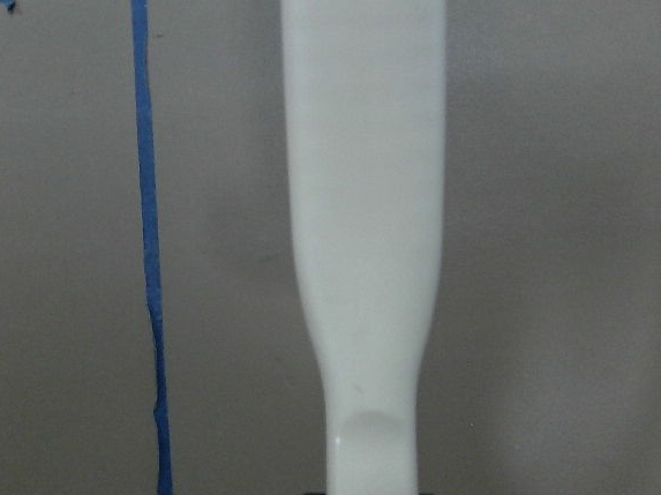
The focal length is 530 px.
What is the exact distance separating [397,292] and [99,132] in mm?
255

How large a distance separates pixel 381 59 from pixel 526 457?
0.809 feet

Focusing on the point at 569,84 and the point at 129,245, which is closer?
the point at 569,84

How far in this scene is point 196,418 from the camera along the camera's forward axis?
0.32 meters

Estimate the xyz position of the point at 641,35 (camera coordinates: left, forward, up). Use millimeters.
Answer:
(-160, 274, 109)

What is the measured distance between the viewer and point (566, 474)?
288mm

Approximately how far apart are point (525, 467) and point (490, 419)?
0.102ft

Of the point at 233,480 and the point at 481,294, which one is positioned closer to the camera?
the point at 481,294

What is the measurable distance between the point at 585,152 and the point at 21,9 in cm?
33.9

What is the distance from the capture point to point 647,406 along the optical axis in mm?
281

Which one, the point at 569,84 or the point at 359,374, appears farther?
the point at 569,84

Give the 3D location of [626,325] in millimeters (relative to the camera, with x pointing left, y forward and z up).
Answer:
(-154, 281, -41)

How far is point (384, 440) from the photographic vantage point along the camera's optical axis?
0.13m

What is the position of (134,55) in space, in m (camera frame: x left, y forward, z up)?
(0.116, 0.311, 0.113)

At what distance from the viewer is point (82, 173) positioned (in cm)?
31.8

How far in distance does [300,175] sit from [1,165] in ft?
0.92

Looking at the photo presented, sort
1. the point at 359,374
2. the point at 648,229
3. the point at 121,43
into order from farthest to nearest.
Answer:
the point at 121,43
the point at 648,229
the point at 359,374

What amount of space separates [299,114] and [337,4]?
0.03 meters

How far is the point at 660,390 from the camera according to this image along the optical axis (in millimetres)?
280

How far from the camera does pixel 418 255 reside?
0.13m

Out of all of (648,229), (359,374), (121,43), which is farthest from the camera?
(121,43)

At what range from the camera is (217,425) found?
1.028ft

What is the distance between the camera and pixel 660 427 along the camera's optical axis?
11.03 inches
